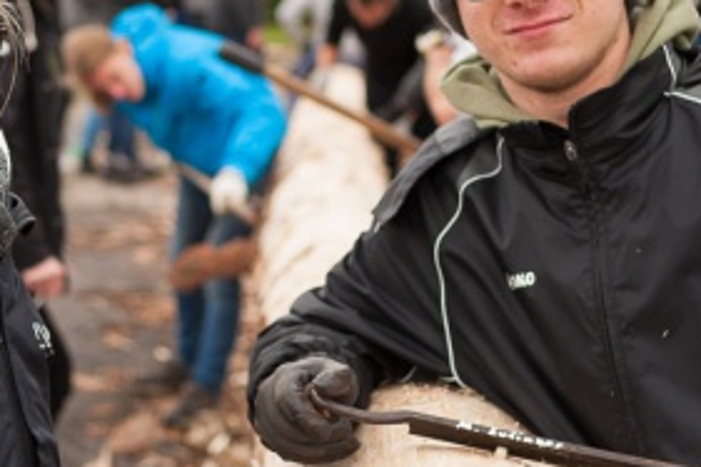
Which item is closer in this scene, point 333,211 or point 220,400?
point 333,211

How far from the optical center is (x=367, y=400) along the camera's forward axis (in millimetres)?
3021

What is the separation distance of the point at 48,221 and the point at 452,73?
9.19 ft

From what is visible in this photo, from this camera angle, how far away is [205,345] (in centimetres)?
717

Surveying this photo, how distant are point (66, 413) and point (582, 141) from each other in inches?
195

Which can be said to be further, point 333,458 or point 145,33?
point 145,33

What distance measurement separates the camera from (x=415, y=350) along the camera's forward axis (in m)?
3.01

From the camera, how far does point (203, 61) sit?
23.1 ft

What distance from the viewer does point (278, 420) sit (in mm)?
2815

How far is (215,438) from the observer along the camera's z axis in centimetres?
688

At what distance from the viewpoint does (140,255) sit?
34.7ft

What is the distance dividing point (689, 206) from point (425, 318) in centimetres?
58

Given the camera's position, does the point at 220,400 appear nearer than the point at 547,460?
No

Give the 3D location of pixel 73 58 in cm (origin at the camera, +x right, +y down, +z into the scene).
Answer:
(-118, -75, 694)

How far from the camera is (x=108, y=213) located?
38.9 feet

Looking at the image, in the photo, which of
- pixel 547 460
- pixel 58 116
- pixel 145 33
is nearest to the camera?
pixel 547 460

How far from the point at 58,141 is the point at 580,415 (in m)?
3.20

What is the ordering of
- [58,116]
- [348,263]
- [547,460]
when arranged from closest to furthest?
[547,460] < [348,263] < [58,116]

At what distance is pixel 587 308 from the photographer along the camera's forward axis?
2.67 m

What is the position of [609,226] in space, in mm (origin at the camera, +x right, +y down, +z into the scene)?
(418, -12, 2679)

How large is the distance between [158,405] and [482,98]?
475 centimetres

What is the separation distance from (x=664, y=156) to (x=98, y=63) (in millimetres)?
4523

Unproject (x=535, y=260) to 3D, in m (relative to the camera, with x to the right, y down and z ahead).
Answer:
(0.31, 0.05, 2.75)
